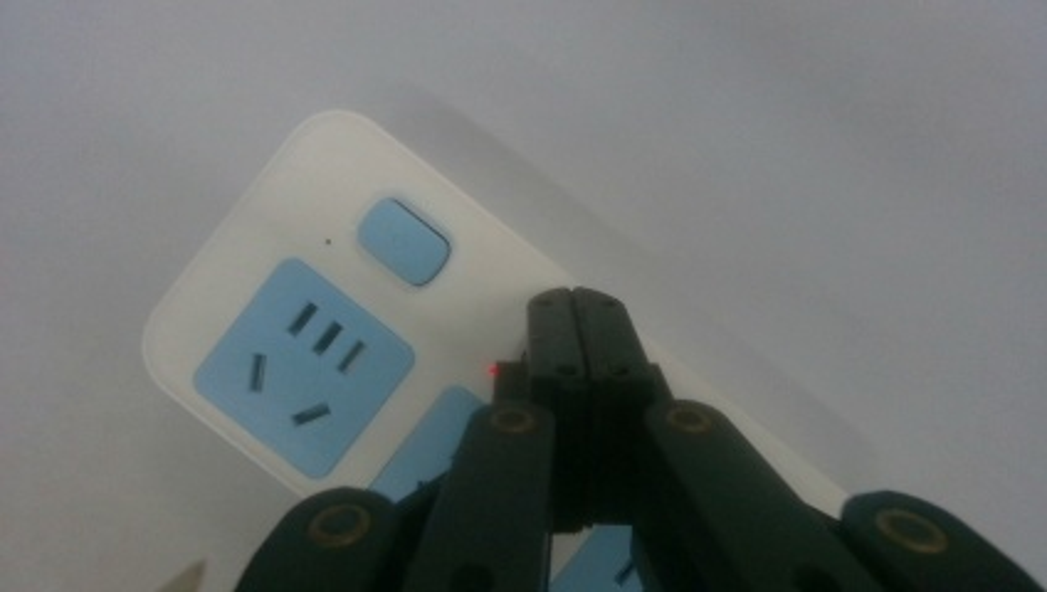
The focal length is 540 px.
Operator: Suppose the power strip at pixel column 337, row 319 gets flicked horizontally so it crosses the whole picture before leaving. Does it go right or left?
Robot: right
Operator: Of right or left, which half of the picture contains the power strip?
Robot: left
